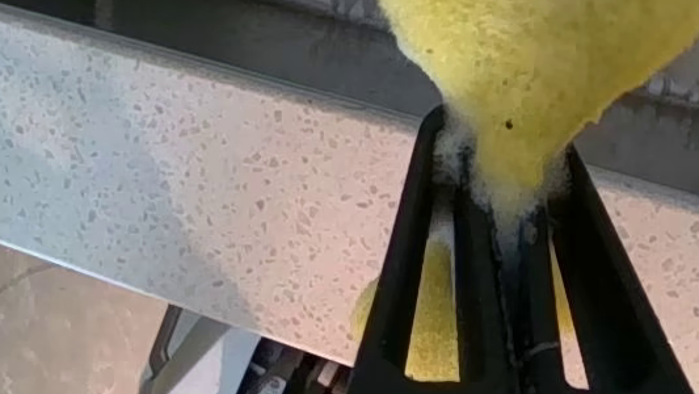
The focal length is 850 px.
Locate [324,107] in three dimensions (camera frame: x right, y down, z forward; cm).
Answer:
(-1.0, -3.5, 32.8)

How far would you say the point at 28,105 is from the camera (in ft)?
1.232

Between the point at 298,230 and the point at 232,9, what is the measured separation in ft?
0.665

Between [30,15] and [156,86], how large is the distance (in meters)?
0.073

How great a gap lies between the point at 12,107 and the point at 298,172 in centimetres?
13.6

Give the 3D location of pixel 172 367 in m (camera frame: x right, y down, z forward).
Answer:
(-0.236, 0.227, 1.162)

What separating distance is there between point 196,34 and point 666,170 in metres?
0.218

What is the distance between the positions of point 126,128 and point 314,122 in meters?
0.085

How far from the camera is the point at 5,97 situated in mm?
378

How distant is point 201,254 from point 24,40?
120mm

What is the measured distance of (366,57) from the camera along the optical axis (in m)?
0.428

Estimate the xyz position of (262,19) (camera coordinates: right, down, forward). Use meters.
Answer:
(-0.049, -0.101, 0.481)

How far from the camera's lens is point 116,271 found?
37.6cm

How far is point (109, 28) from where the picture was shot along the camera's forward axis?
14.63 inches

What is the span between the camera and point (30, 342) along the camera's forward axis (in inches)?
61.73

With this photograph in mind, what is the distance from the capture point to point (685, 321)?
0.300m

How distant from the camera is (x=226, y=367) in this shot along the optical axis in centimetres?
113.3

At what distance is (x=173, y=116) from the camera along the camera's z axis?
0.351m
